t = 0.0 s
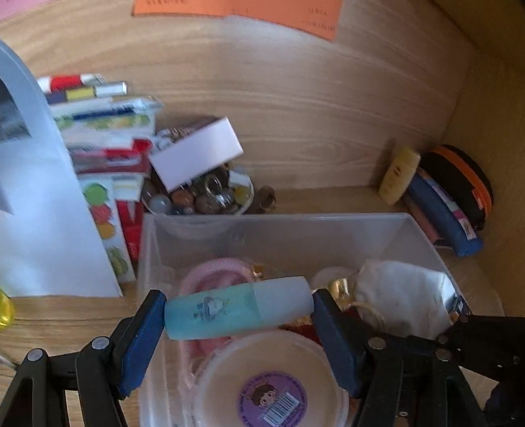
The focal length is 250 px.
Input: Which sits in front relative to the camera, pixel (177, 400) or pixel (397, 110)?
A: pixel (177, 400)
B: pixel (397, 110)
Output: A
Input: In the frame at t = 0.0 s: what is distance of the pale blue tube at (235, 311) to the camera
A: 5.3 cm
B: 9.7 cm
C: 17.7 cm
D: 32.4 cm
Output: B
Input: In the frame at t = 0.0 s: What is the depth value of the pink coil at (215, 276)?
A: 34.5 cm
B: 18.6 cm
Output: B
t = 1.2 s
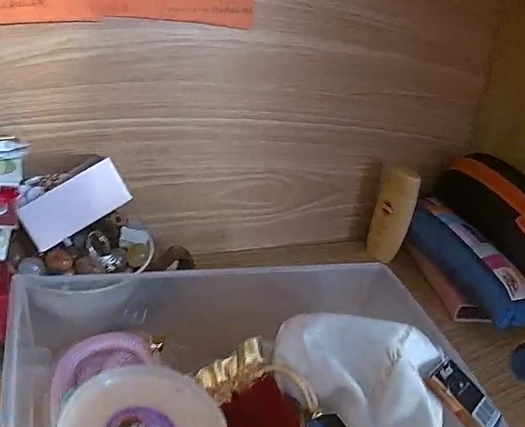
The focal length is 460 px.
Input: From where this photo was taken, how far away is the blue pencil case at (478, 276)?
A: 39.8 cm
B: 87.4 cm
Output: A
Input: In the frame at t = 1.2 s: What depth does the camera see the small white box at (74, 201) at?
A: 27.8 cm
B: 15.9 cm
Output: A
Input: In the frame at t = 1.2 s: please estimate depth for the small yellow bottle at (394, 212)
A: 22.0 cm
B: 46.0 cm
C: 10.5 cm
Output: B
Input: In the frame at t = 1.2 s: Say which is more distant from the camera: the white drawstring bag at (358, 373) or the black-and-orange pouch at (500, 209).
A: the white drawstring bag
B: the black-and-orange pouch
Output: B
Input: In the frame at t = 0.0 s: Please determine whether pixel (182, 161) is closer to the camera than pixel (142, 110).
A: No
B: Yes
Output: A
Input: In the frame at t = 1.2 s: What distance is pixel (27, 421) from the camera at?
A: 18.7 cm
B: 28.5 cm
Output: A
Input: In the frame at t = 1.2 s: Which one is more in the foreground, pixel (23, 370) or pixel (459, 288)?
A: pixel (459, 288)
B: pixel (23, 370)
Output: B
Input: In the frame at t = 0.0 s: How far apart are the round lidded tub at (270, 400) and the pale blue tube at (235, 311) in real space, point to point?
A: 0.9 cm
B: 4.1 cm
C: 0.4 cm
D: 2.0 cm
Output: B
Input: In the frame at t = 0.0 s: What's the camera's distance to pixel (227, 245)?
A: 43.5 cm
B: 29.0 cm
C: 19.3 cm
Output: C
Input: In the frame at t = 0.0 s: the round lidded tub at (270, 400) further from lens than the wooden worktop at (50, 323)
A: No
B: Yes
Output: A
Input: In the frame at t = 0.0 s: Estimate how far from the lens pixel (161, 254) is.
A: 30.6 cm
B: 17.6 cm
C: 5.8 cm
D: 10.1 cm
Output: B
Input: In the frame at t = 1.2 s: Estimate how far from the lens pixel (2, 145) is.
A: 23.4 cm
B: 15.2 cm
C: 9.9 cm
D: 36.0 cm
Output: A
